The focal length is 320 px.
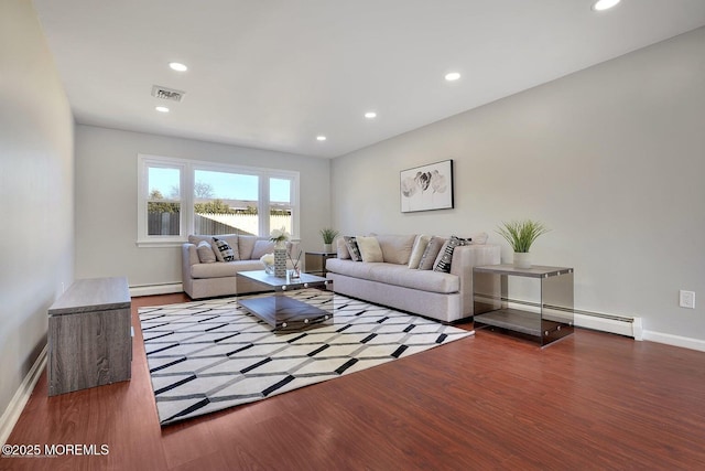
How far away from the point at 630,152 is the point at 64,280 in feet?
18.8

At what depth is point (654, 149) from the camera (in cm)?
271

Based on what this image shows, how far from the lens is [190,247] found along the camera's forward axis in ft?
15.3

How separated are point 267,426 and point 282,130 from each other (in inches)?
167

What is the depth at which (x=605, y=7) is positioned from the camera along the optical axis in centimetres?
222

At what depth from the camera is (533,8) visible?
223cm

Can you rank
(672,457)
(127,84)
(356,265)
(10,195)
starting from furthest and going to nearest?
(356,265), (127,84), (10,195), (672,457)

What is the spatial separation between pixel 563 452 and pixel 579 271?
7.53 feet

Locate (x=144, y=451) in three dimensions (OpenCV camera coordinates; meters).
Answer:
(-0.89, 0.92, 1.39)

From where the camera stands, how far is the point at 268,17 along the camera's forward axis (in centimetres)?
233

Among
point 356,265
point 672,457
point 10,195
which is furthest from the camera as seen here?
point 356,265

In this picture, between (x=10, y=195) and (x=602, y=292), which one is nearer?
(x=10, y=195)

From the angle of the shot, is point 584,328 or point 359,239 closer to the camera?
point 584,328

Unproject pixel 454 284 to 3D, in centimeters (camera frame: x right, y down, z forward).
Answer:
(103, 49, 328)

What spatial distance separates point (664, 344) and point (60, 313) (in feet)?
14.2

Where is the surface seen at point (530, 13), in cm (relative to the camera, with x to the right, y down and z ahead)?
(126, -156, 229)

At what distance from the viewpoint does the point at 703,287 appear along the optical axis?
2484 mm

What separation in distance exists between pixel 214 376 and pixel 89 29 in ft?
8.90

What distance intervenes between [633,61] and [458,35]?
5.40 ft

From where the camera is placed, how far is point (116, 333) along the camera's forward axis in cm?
203

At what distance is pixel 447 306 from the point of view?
3.24 metres

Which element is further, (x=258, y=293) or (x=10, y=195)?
(x=258, y=293)

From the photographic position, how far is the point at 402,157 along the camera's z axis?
5.18 metres
